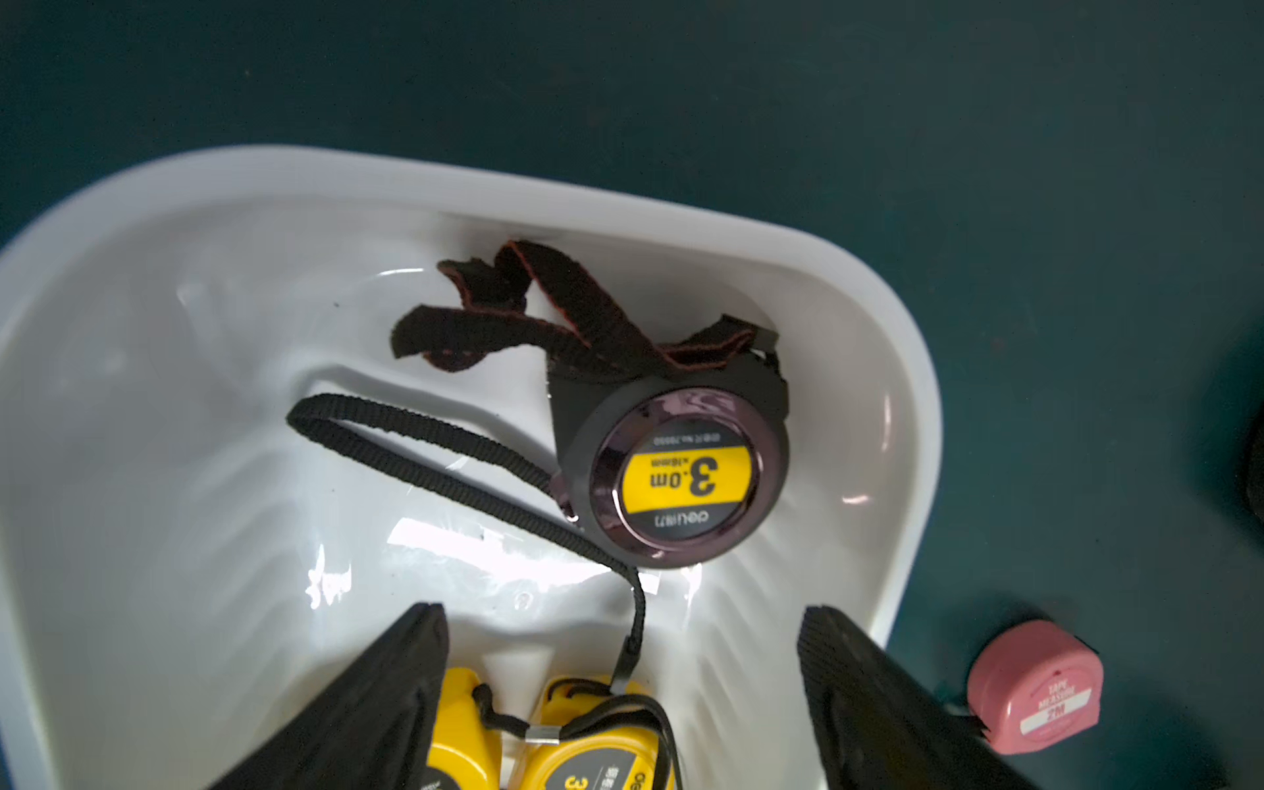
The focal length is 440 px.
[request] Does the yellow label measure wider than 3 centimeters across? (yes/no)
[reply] no
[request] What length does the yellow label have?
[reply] 3.4 centimeters
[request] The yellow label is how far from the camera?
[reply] 11.1 centimeters
